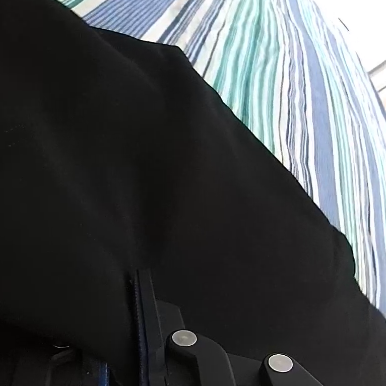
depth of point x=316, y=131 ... 42.2 centimetres
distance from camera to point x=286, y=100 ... 39.7 centimetres
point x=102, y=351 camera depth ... 7.1 centimetres
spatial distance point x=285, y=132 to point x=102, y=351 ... 33.8 centimetres
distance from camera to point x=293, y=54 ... 50.5 centimetres
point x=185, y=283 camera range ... 15.6 centimetres
